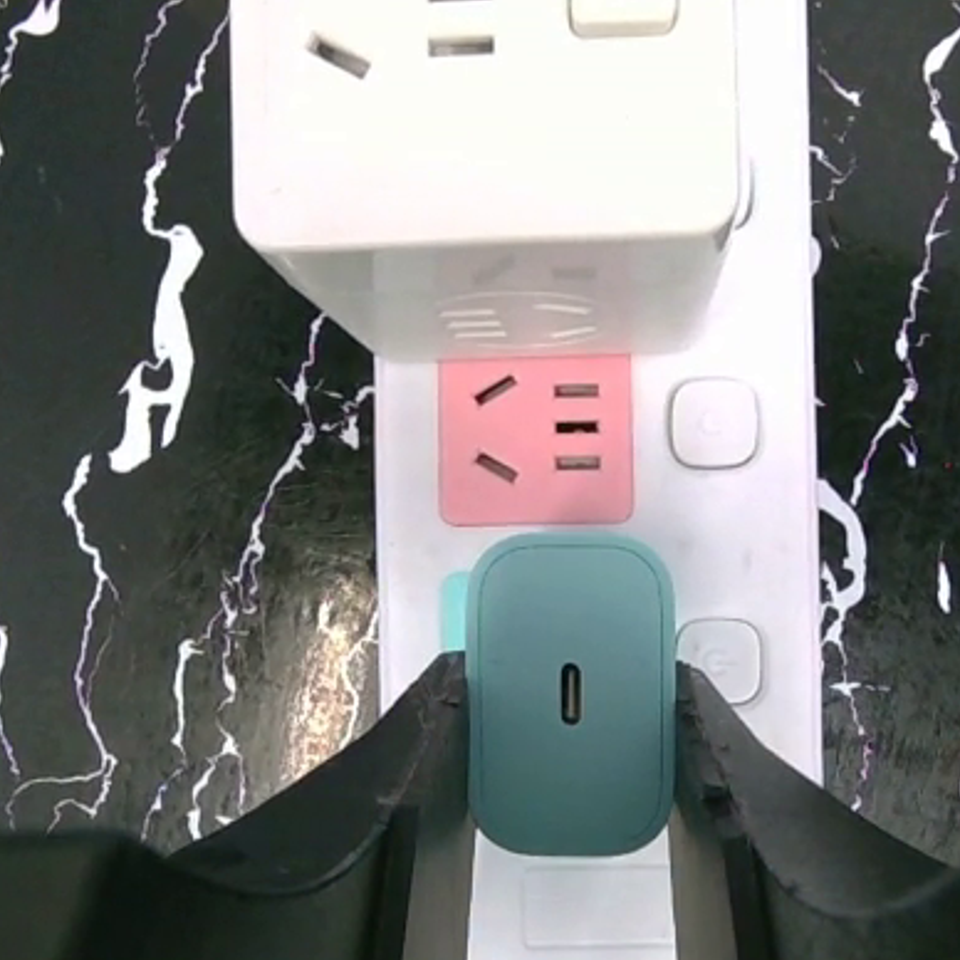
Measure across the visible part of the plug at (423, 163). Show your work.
Physical span ≈ 5.7 cm
Endpoints: (233, 163), (738, 163)
Span in pixels = 738 - 233 = 505 px
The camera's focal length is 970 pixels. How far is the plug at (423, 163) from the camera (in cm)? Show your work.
Distance from the camera = focal length · physical span / span in pixels = 970 · 5.7 / 505 = 10.9 cm
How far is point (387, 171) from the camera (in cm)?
10.8
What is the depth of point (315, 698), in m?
0.199
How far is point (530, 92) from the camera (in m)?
0.107
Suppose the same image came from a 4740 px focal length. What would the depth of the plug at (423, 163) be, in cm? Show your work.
Distance from the camera = focal length · physical span / span in pixels = 4740 · 5.7 / 505 = 53.5 cm
